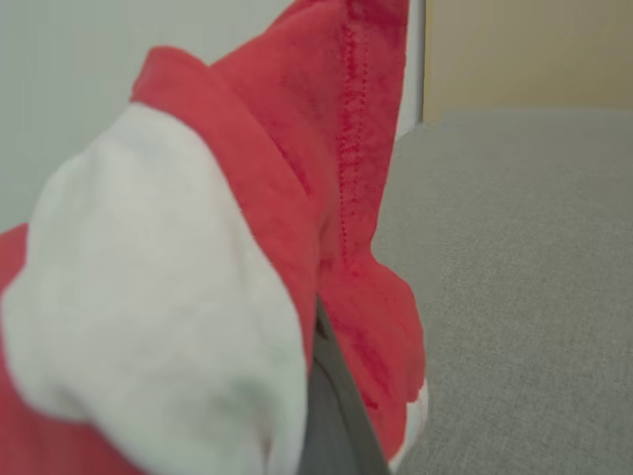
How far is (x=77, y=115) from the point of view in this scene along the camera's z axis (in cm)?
44.1

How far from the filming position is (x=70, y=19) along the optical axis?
41.0 cm

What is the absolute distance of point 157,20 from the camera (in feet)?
1.584

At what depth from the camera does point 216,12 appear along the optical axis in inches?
21.40

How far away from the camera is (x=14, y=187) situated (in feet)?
1.341

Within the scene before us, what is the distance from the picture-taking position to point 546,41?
791mm
